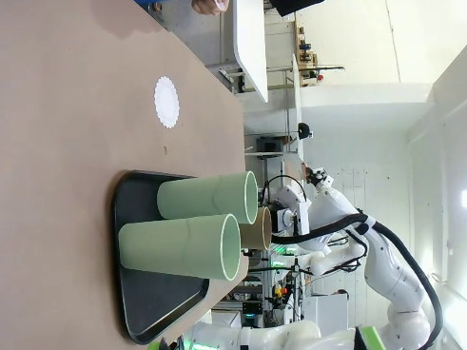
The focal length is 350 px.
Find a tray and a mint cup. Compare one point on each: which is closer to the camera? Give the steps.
Tray: at (152, 300), depth: about 53.3 cm
Mint cup: at (201, 245), depth: about 40.7 cm
Compare the depths: 40.7 < 53.3
Answer: mint cup
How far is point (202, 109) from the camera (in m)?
0.770
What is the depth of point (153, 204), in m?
0.550
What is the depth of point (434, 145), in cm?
410.5
